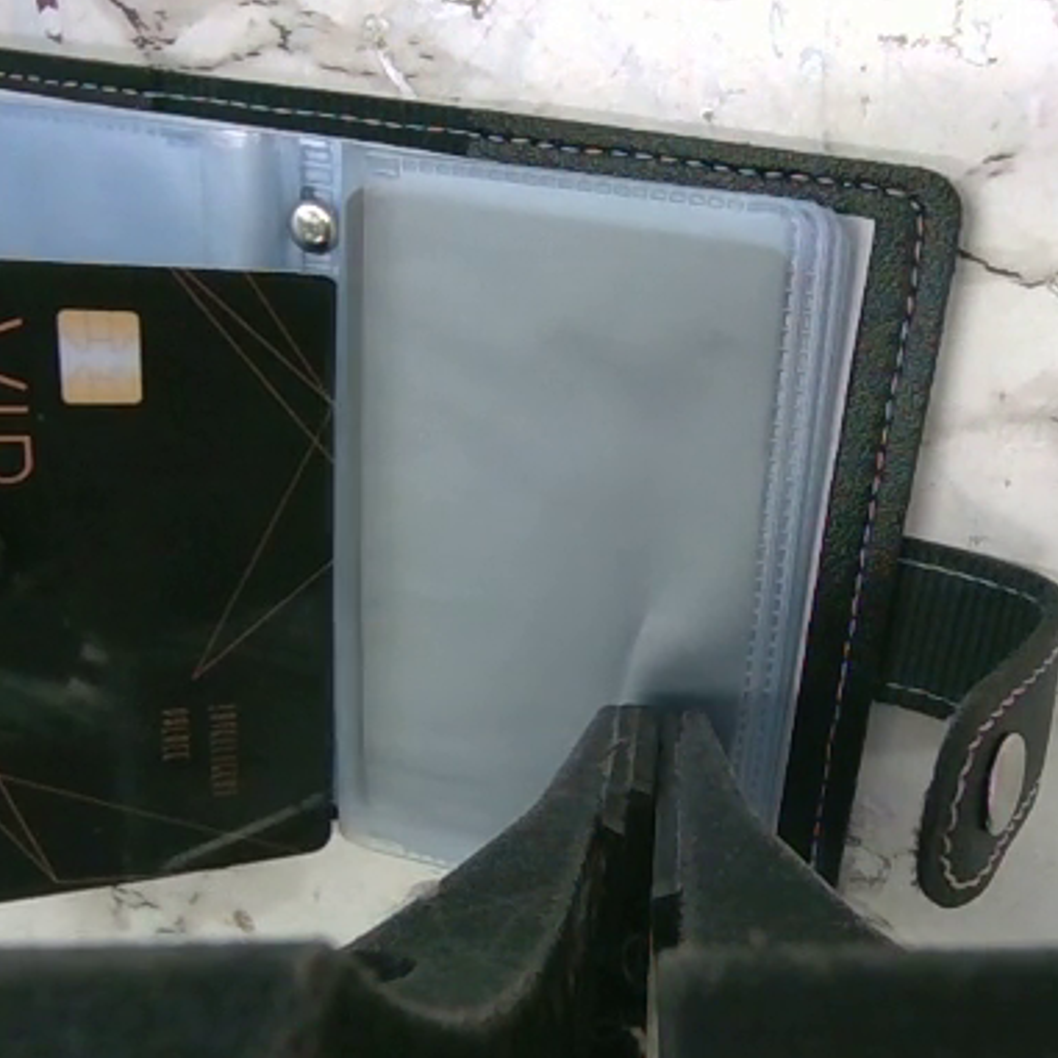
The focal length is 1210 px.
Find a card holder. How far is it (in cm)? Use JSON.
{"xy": [642, 306], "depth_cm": 13.5}
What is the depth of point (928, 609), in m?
0.140
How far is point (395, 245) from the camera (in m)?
0.141
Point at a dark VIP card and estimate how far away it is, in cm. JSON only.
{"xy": [104, 703], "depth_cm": 15.1}
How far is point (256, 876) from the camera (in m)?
0.196
